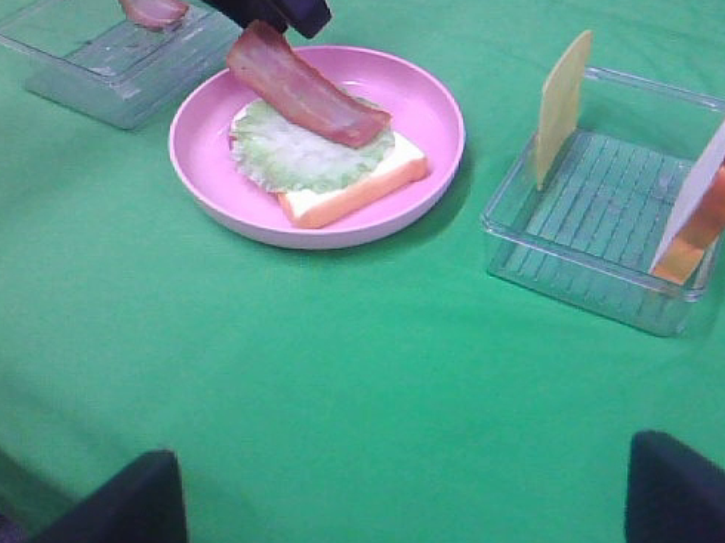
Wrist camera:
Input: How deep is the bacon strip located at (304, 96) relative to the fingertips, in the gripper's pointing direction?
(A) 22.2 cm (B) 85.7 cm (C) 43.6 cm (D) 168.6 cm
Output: C
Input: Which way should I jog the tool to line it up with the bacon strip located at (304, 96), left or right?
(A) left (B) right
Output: A
